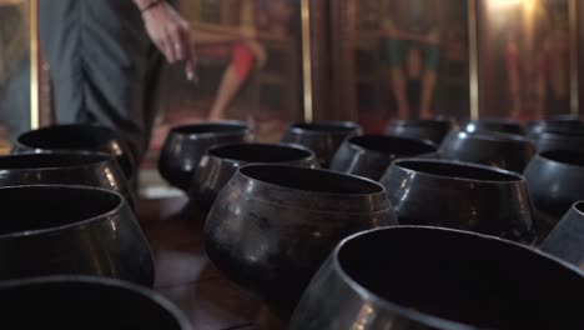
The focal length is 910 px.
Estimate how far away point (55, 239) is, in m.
0.936
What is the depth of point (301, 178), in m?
1.294
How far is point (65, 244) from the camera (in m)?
0.942
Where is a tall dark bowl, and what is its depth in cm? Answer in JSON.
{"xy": [287, 225], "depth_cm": 110.8}
